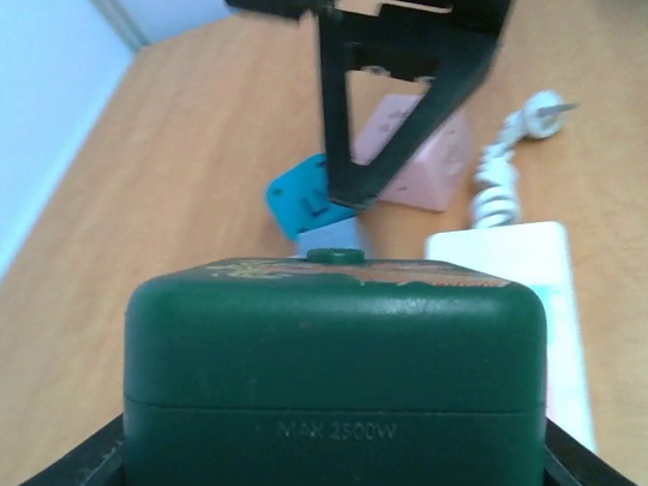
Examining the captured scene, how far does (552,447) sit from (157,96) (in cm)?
69.4

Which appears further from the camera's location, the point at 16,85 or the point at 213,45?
the point at 213,45

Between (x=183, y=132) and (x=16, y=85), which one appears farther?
(x=16, y=85)

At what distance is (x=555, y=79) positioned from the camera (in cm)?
37.3

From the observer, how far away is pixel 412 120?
158 millimetres

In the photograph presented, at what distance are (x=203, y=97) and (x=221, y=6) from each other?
22.3 centimetres

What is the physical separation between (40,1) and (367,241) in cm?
62.8

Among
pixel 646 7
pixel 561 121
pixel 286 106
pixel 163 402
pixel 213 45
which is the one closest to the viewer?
pixel 163 402

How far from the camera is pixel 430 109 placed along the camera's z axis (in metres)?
0.158

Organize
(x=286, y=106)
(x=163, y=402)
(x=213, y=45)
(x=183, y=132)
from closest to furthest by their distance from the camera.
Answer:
1. (x=163, y=402)
2. (x=286, y=106)
3. (x=183, y=132)
4. (x=213, y=45)

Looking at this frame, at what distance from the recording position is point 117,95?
72.8cm

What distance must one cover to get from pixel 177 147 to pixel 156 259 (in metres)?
0.169

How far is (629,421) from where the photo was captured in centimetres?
22.3

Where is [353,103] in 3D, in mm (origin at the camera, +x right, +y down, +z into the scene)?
(29, -137, 462)

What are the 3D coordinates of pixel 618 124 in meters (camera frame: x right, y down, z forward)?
(0.207, -0.083, 0.325)

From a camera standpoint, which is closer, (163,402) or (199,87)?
(163,402)

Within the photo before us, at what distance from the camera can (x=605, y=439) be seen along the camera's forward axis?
0.223 metres

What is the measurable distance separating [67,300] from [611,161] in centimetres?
48.8

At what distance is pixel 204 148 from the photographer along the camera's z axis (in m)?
0.529

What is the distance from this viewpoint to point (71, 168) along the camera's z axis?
2.108 feet

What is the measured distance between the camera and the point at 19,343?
0.460 meters

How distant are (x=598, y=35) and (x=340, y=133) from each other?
34.2 centimetres

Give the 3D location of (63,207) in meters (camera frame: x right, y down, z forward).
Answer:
(-0.325, -0.045, 0.587)
